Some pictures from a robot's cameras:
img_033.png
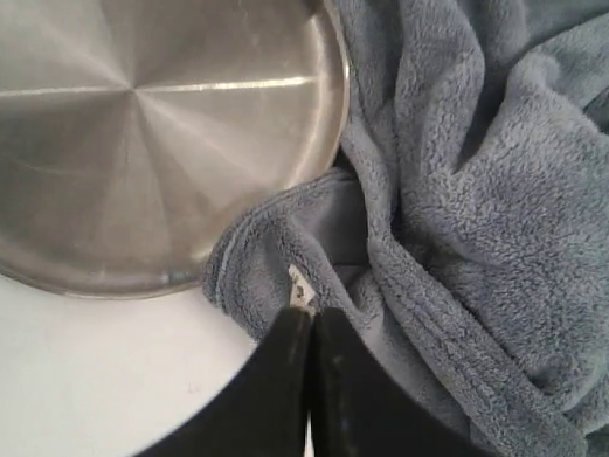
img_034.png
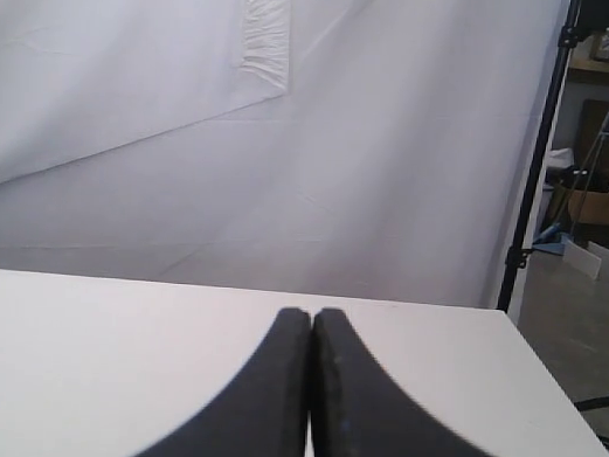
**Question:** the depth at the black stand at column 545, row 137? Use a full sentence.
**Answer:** In this image, the depth of the black stand at column 545, row 137 is roughly 113.5 cm.

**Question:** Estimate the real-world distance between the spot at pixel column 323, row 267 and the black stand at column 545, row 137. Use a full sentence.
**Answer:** distance from the spot at pixel column 323, row 267 to the black stand at column 545, row 137 is roughly 50.8 cm

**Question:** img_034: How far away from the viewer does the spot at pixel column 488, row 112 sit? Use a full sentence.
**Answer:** The scene depth at the spot at pixel column 488, row 112 is 113.0 cm.

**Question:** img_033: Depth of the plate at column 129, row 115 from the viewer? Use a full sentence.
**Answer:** Looking through the camera, the plate at column 129, row 115 is about 34.4 cm away.

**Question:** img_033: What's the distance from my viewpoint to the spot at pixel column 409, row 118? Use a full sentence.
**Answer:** The scene depth at the spot at pixel column 409, row 118 is 32.6 cm.

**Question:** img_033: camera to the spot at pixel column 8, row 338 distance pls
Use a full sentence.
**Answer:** From where the picture was taken, the spot at pixel column 8, row 338 is about 32.3 cm away.

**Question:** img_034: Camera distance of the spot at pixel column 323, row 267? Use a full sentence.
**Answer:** The estimated depth of the spot at pixel column 323, row 267 from the camera is 119.1 cm.

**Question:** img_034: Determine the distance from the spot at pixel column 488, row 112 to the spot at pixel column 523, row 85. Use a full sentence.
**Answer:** The segment joining the spot at pixel column 488, row 112 and the spot at pixel column 523, row 85 has a length of 8.1 cm.

